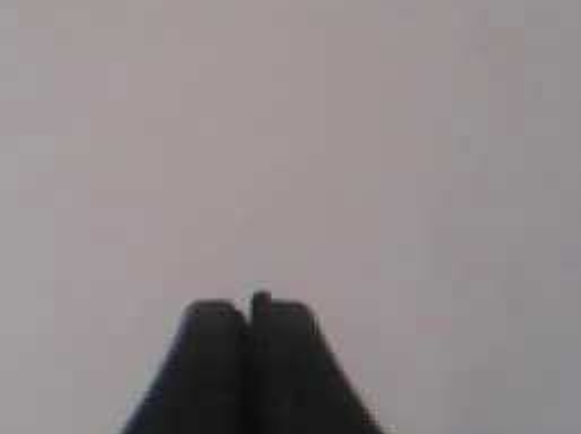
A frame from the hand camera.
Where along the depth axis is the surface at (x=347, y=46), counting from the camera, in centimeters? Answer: 34.1
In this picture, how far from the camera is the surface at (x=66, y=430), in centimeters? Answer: 25.3
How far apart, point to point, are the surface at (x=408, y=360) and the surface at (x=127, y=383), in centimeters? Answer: 6.5
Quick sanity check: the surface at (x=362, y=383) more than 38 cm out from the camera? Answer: no
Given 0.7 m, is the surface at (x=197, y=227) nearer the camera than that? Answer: yes
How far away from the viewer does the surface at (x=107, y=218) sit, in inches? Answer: 11.6
